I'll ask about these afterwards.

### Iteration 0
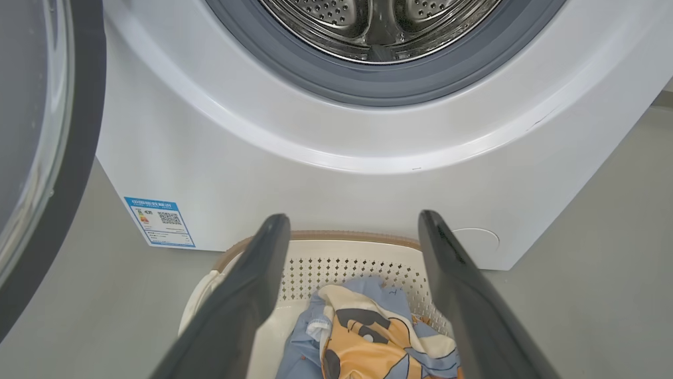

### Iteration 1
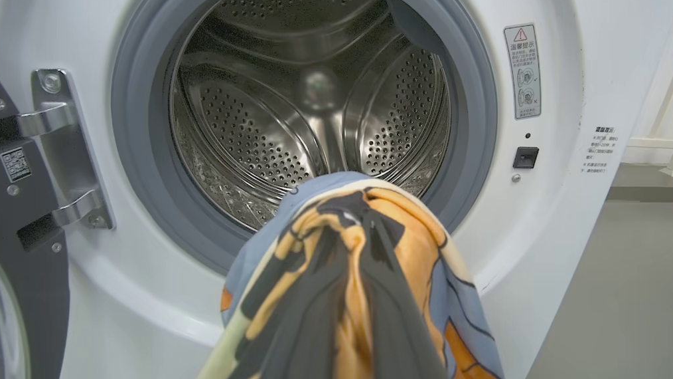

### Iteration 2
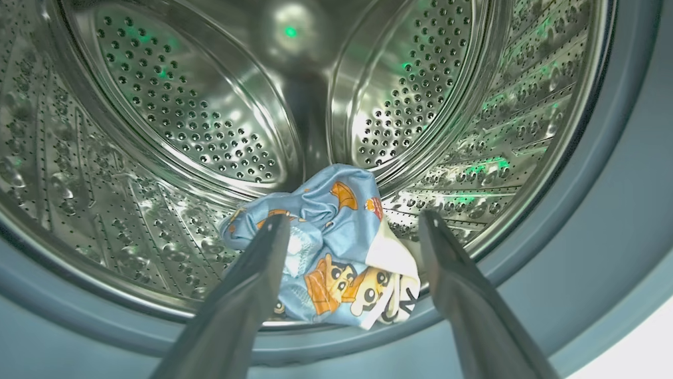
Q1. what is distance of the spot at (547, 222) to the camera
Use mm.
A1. Depth: 183 mm.

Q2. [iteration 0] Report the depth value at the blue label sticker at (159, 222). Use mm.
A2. About 464 mm from the camera.

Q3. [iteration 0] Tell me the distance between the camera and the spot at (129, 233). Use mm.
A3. Maybe 544 mm.

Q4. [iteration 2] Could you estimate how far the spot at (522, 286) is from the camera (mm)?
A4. It's about 183 mm away.

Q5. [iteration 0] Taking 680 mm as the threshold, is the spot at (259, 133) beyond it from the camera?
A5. no

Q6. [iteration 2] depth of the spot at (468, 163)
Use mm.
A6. The depth is 401 mm.

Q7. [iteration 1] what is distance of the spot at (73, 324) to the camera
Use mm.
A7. Roughly 336 mm from the viewpoint.

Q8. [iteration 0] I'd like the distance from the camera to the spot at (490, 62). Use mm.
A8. The camera is 292 mm from the spot at (490, 62).

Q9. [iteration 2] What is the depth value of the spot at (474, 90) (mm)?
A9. I'd estimate 421 mm.

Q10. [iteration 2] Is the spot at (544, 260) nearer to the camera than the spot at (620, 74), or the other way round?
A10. That would be the spot at (620, 74).

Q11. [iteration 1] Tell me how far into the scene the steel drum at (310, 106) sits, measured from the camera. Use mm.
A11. Somewhere near 590 mm.

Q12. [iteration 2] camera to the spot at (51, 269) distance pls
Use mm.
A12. About 187 mm from the camera.

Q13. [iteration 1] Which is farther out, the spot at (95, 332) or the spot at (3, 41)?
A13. That's the spot at (95, 332).

